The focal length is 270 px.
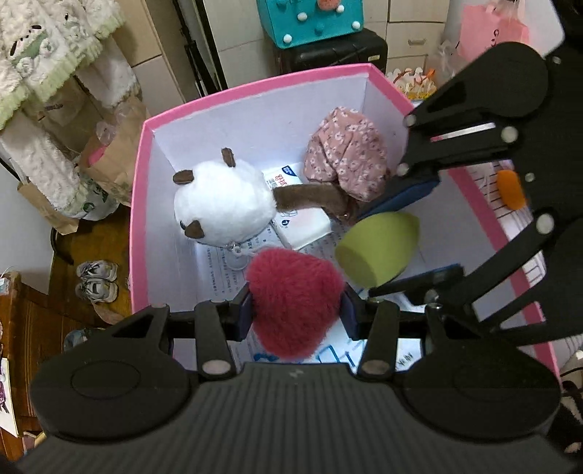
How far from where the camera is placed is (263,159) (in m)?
0.266

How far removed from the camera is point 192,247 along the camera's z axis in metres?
0.239

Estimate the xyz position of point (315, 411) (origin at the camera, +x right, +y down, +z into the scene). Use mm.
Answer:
(4, 36, 43)

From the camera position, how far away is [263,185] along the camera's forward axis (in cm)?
22.0

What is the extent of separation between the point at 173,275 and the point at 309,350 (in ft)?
0.351

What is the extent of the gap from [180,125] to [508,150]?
0.228 metres

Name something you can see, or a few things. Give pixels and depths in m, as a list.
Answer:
- teal case (310, 18): 0.608 m
- sponge (375, 248): 0.141 m
- tissue pack (306, 226): 0.232 m
- pink floral cloth (346, 156): 0.195 m
- fluffy red heart (294, 301): 0.133 m
- box floor (218, 269): 0.238 m

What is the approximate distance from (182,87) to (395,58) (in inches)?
36.73

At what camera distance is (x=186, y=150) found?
231 millimetres

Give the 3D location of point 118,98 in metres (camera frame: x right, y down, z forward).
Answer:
(-0.629, -0.453, 0.747)

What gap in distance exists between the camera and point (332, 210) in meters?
0.234

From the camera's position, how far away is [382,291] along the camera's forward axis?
0.142 metres

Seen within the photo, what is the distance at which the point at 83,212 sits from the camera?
2.670 ft

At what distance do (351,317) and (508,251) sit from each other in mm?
73

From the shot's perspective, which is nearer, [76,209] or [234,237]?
[234,237]

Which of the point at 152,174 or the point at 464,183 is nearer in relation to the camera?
the point at 464,183

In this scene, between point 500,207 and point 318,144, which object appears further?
point 500,207

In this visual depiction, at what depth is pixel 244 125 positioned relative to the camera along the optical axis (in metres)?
0.226
